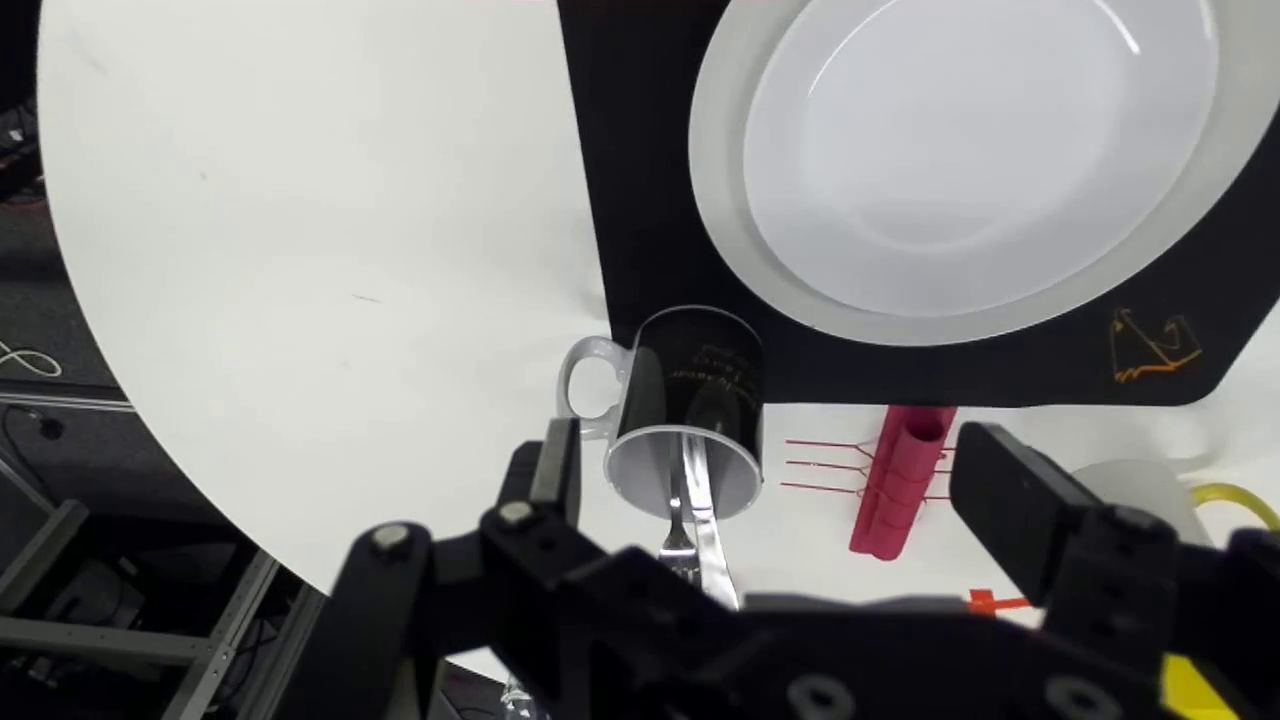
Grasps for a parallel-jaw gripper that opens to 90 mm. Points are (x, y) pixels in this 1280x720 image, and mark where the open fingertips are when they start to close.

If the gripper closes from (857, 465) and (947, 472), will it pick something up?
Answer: Yes

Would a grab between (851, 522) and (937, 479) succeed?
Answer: Yes

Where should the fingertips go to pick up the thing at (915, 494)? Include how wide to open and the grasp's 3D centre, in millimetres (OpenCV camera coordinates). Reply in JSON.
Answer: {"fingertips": [[857, 460], [935, 495]], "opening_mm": 73, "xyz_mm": [199, 89, 509]}

